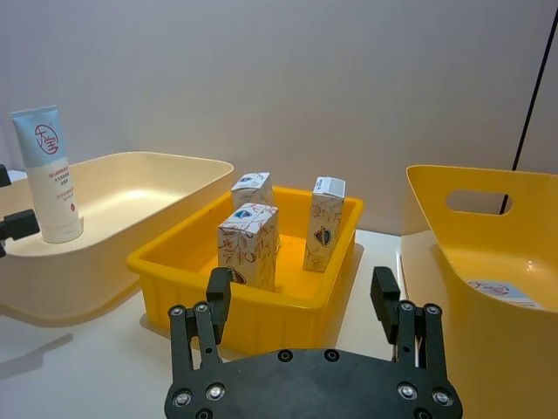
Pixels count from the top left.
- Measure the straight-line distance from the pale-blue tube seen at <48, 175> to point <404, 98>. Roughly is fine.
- 46 centimeters
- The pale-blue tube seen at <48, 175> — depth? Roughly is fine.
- 43 centimeters
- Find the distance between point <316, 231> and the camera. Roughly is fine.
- 39 centimeters
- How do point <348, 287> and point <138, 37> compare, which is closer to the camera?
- point <348, 287>
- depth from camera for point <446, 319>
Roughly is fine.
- 22 centimeters
